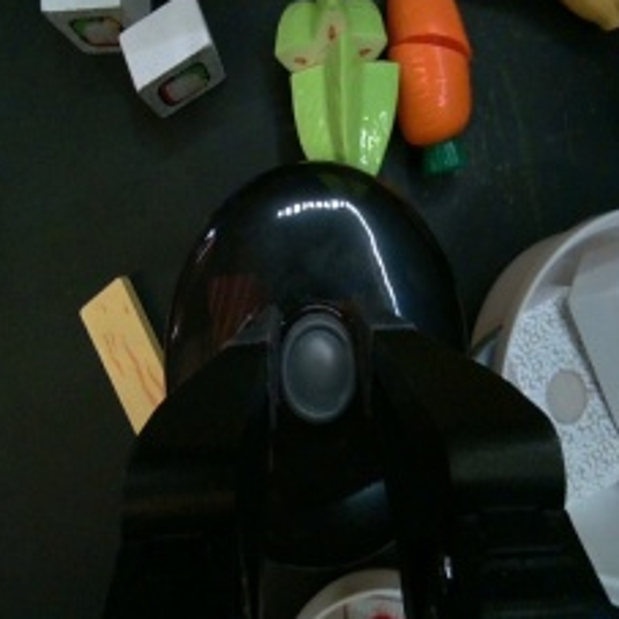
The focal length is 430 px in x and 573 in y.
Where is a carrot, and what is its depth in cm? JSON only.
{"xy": [426, 34], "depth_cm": 20.2}
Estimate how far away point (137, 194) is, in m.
0.238
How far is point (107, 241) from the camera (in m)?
0.237
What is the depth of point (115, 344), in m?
0.224
